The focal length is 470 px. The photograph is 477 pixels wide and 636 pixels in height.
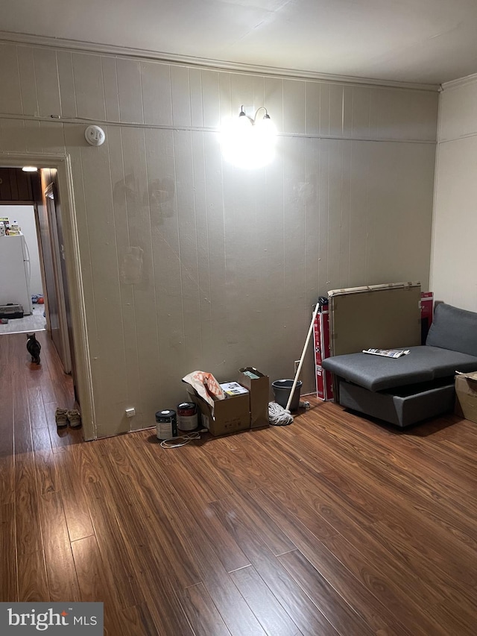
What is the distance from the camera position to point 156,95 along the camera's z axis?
3174mm

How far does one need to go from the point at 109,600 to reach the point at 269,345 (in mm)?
2319

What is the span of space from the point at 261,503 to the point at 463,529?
1.01 meters

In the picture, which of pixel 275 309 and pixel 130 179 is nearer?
pixel 130 179

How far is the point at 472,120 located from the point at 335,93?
3.95ft

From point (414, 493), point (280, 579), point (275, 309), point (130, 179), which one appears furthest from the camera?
point (275, 309)

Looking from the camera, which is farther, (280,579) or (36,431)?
(36,431)

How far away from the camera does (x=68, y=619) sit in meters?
1.81

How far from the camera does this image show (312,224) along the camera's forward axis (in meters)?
3.88

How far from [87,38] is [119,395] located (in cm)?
232

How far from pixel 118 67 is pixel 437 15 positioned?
195 cm

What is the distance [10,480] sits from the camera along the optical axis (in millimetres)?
2824

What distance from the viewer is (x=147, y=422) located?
352 cm

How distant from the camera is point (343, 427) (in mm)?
3492

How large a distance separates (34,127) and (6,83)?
0.88 feet

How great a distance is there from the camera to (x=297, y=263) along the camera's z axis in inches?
153

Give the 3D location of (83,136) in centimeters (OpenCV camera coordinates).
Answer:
(-100, -117, 302)

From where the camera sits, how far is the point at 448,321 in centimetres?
409

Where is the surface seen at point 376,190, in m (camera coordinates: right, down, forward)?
(1.20, -1.11, 4.10)

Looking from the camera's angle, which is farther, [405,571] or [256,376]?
[256,376]

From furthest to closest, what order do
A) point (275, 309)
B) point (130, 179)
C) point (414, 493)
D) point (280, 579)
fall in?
point (275, 309)
point (130, 179)
point (414, 493)
point (280, 579)

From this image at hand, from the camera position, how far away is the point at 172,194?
11.0 ft

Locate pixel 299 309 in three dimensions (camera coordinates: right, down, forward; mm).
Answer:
(518, -69, 3951)
